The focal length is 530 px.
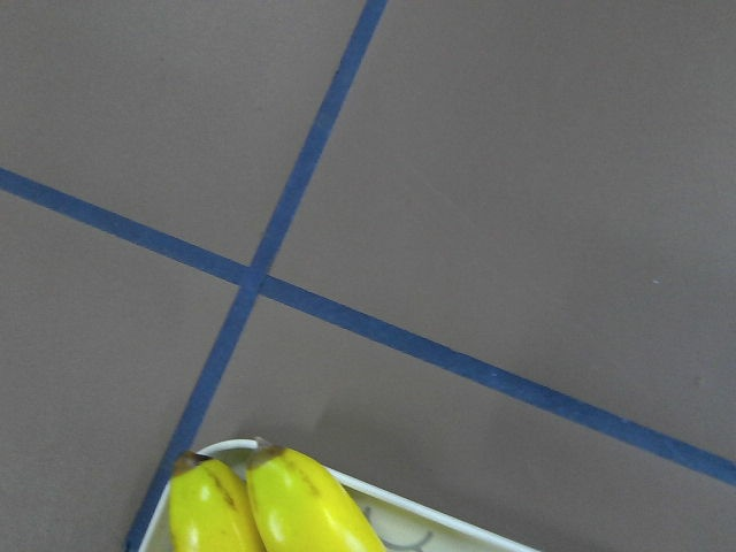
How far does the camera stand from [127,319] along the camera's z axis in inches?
10.00

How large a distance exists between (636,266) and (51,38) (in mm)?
312

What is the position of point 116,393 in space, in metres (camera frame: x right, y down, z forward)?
(-0.118, 0.054, 0.250)

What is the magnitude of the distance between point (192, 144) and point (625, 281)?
0.216 meters

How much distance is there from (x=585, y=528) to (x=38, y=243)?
0.944ft

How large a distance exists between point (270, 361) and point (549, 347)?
128mm

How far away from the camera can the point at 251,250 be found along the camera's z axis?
256 mm

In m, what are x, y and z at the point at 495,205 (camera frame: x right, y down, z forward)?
(0.060, -0.035, 0.253)

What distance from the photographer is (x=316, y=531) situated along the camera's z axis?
198 mm

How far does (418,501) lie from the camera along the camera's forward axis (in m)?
0.238

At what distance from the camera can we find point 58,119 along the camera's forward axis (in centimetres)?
26.8

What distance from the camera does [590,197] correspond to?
0.827 ft

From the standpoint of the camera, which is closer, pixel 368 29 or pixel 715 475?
pixel 715 475

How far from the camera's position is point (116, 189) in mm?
262

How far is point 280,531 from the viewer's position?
7.80 inches

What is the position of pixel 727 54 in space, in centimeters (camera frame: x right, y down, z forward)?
(17.4, -10.9, 25.7)

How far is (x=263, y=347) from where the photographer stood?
0.250 meters

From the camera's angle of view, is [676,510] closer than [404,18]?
Yes

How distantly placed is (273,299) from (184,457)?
78 mm

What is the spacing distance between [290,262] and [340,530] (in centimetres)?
11.8
